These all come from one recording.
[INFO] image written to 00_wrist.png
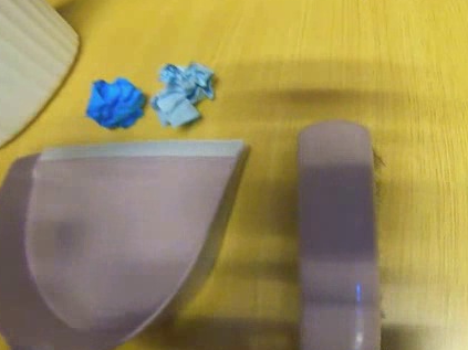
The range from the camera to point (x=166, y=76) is 25.4 centimeters.
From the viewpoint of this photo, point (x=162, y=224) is 22.2 centimeters away.
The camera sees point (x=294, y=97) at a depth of 23.0 centimeters.
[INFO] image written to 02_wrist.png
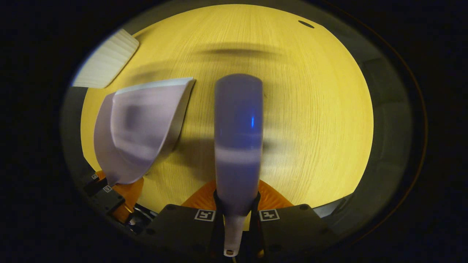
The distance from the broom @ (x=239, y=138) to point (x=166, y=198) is 20.2 centimeters.
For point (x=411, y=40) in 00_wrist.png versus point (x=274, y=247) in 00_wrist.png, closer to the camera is point (x=274, y=247) in 00_wrist.png.
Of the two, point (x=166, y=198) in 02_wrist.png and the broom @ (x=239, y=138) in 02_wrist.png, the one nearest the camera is the broom @ (x=239, y=138) in 02_wrist.png.
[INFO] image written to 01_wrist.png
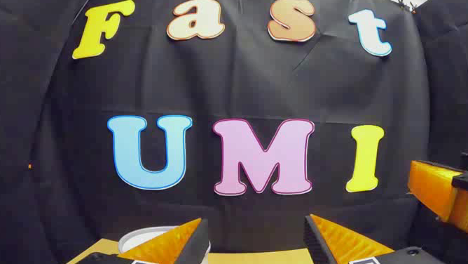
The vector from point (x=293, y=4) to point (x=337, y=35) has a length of 21.7 centimeters.
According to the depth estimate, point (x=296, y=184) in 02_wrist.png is 14.0 centimeters from the camera.
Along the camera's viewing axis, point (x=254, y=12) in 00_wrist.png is 28.5 centimeters out.
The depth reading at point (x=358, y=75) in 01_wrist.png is 70.2 centimeters.
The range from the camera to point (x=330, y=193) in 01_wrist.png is 70.4 centimeters.
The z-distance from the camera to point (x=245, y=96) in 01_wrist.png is 70.0 centimeters.
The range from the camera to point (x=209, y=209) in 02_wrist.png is 7.6 centimeters.
